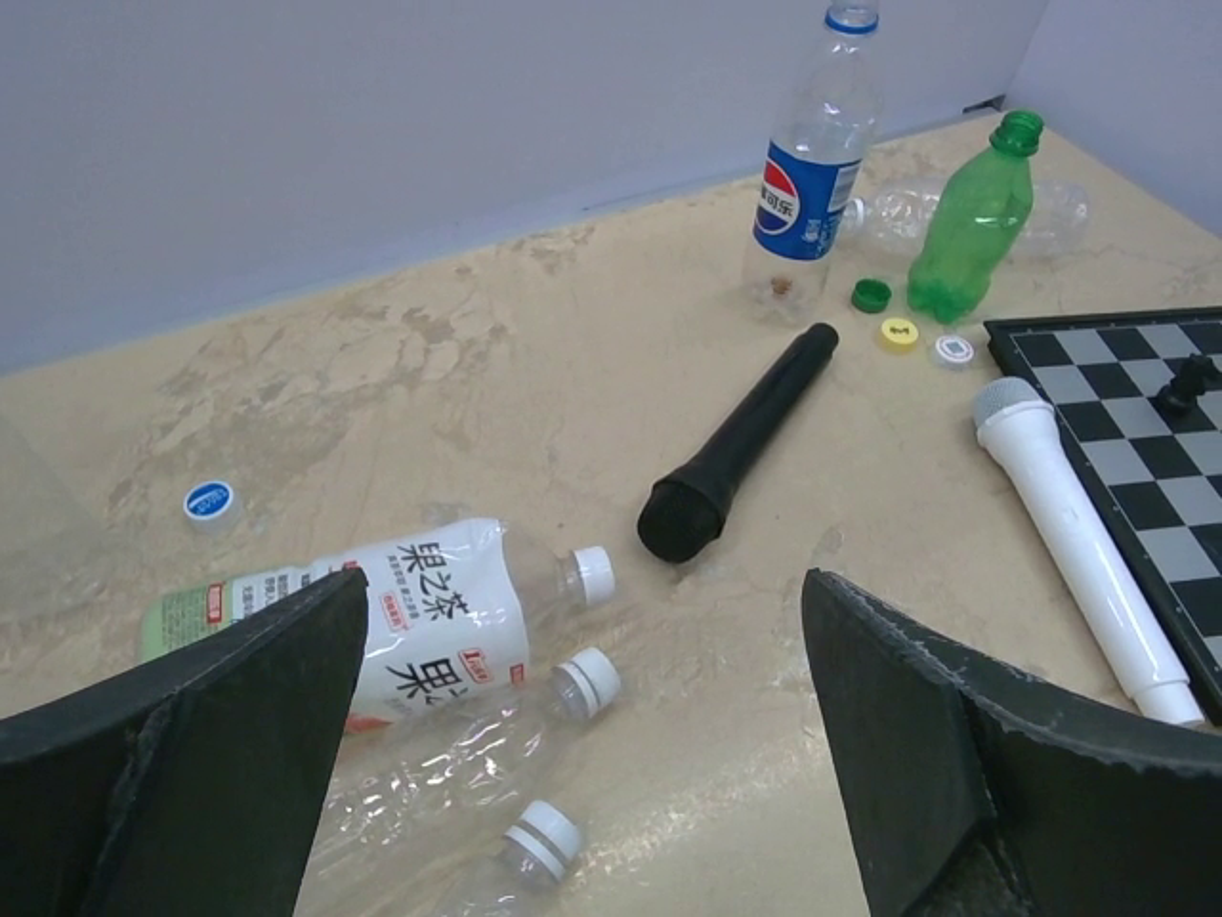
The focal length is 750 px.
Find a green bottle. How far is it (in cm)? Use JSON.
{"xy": [982, 211], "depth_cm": 51.8}
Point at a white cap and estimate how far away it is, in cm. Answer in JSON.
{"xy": [541, 831], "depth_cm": 32.2}
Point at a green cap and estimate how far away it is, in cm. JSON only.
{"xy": [1020, 128], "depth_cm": 48.6}
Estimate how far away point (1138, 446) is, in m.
0.501
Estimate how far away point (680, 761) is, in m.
0.384
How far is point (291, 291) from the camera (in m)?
0.600
